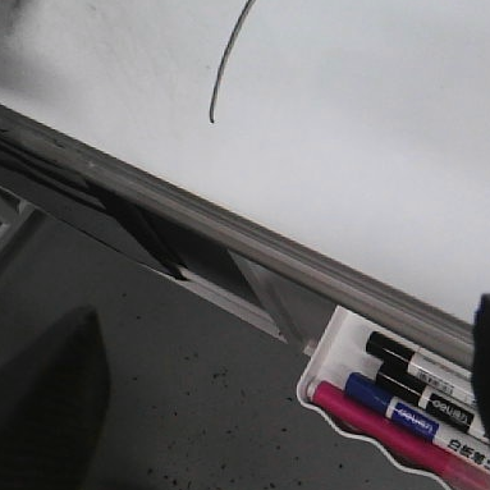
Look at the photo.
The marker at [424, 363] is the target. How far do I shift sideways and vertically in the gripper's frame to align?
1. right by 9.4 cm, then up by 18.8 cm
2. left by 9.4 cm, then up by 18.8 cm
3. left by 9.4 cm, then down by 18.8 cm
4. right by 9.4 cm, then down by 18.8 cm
4. right by 9.4 cm, then down by 18.8 cm
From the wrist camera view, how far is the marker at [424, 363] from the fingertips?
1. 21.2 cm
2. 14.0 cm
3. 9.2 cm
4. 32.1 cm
4. 32.1 cm
